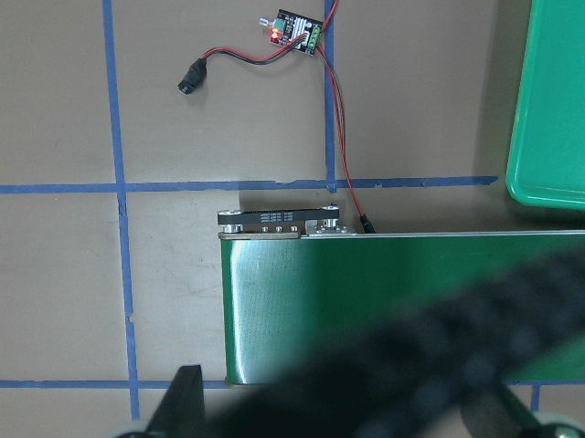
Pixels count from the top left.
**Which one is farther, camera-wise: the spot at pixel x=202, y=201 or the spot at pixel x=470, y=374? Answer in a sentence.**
For the spot at pixel x=202, y=201 versus the spot at pixel x=470, y=374, the deeper object is the spot at pixel x=202, y=201.

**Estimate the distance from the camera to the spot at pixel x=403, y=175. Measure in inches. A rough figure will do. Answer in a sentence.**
The range from the camera to the spot at pixel x=403, y=175 is 19 inches.

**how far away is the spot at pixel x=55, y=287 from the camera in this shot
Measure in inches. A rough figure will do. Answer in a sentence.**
Along the camera's viewing axis, the spot at pixel x=55, y=287 is 20 inches out.

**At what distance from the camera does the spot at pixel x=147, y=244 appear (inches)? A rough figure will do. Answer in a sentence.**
The camera is separated from the spot at pixel x=147, y=244 by 19 inches.

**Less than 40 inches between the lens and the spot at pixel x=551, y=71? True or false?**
true

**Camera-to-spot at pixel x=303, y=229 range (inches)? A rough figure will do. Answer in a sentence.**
The range from the camera to the spot at pixel x=303, y=229 is 17 inches.

